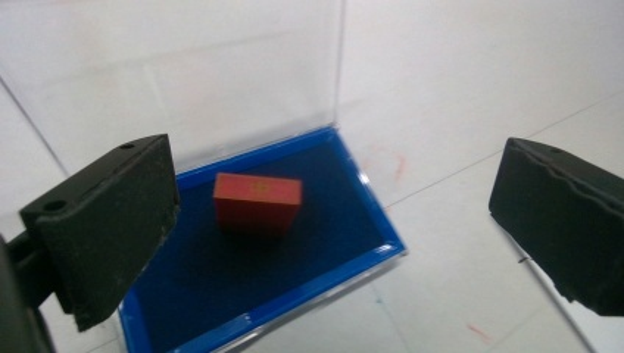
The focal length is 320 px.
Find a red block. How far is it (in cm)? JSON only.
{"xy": [256, 200], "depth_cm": 12.2}
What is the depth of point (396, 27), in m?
0.277
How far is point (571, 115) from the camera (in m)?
0.269
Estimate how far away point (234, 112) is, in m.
0.205
